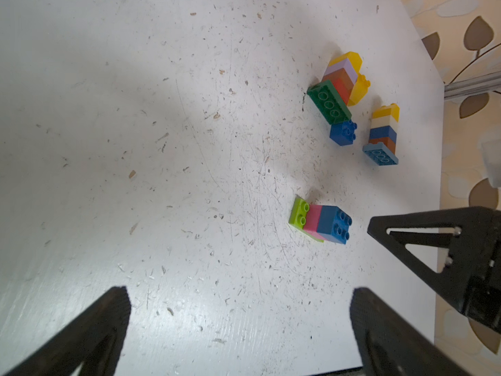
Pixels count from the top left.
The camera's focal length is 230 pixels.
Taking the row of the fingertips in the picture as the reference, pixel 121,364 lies below it.
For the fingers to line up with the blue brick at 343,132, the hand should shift 147 millimeters right.
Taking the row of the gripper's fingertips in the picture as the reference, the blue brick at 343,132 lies above it.
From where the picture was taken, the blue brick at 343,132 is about 327 millimeters away.
